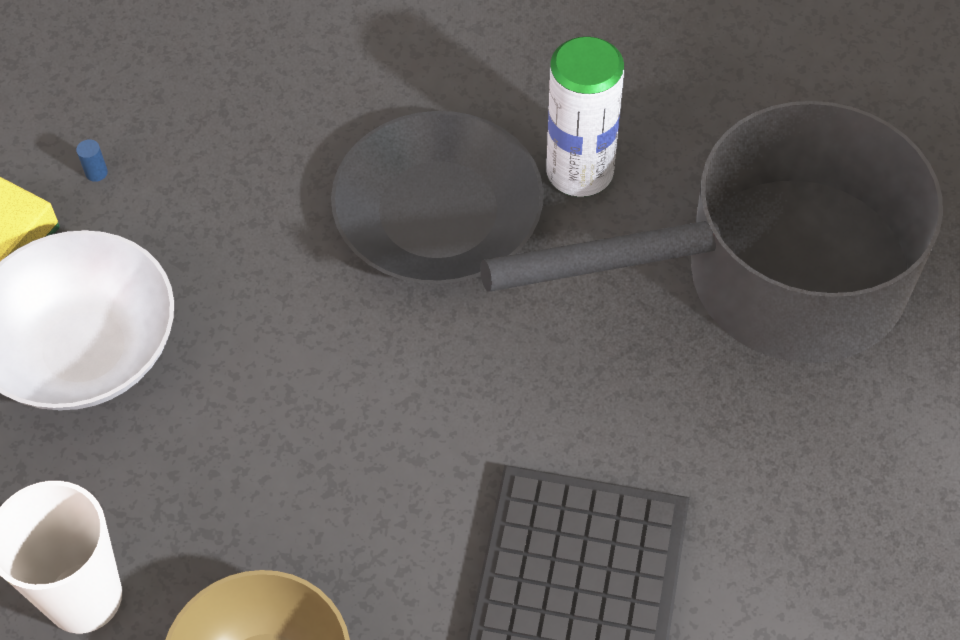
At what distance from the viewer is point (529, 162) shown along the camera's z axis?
1.249 m

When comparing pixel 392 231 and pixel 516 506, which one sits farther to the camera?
pixel 392 231

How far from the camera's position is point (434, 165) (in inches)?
50.05

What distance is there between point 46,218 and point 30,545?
28.7cm

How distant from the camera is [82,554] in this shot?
1089mm

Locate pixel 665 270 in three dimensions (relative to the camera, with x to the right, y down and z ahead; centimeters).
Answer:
(14.1, -3.8, 122.2)

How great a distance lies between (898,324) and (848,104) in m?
0.208

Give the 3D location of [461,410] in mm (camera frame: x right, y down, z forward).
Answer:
(-13, 65, 1162)

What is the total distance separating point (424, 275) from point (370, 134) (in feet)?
0.448

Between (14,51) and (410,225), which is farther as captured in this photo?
(14,51)

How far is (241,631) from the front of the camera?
1.068m

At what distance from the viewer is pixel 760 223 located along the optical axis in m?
1.239

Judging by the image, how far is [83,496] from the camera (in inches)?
40.09

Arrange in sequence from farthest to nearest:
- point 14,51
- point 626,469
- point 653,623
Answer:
point 14,51, point 626,469, point 653,623

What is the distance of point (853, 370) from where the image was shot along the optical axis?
117.5cm

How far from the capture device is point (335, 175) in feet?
4.080

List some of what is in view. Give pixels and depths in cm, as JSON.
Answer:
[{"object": "bowl", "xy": [80, 319], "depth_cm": 120.1}, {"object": "can", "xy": [583, 115], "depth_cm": 116.7}]

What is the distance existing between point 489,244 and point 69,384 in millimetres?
327
